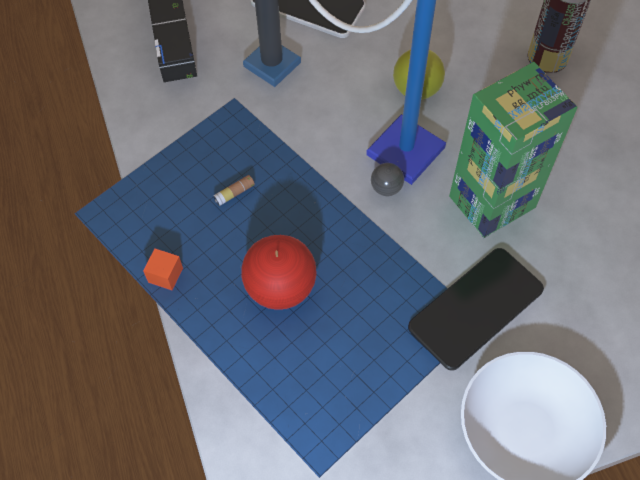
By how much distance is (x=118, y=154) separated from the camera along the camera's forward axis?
1.055 m

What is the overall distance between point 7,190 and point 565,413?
1.641 metres

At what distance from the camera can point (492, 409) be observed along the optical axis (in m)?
0.891

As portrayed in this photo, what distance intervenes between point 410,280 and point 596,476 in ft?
3.393

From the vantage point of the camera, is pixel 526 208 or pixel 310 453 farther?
pixel 526 208

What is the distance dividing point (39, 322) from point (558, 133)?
1432 millimetres

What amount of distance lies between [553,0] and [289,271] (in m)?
0.454

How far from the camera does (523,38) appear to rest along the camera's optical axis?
44.77 inches

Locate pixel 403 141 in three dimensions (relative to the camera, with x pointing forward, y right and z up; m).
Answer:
(1.019, 0.100, 0.118)

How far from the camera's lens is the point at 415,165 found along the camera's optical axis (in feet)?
3.362

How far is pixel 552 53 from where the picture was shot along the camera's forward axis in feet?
3.514

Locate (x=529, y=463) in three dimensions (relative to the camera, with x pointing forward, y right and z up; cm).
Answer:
(86.4, 21.3, -22.7)

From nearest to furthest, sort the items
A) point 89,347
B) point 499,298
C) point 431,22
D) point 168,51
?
1. point 431,22
2. point 499,298
3. point 168,51
4. point 89,347

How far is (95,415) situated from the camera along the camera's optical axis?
1.846 metres

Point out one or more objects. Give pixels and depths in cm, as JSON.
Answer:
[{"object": "phone", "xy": [475, 308], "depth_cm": 94.1}, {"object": "cube", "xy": [163, 269], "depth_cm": 94.4}]

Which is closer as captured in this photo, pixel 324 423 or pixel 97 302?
pixel 324 423

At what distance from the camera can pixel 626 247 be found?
38.80 inches

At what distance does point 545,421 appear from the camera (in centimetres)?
88.5
